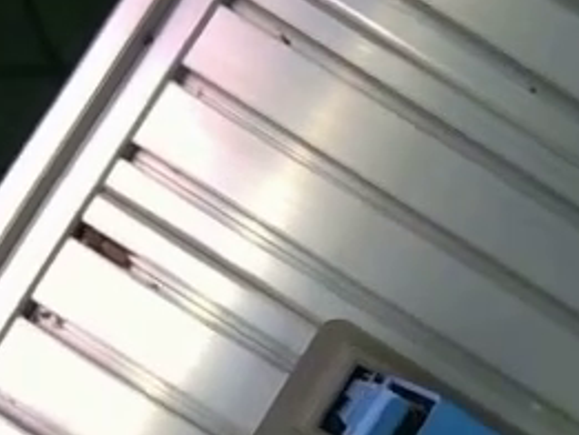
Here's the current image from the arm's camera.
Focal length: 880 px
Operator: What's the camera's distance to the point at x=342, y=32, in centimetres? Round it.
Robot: Its depth is about 40 cm.
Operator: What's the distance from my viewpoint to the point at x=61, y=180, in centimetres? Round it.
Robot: Around 39 cm.
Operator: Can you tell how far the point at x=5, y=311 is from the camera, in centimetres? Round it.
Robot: That's 38 cm.
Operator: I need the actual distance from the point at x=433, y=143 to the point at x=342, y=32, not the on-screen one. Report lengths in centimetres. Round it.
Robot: Roughly 6 cm.
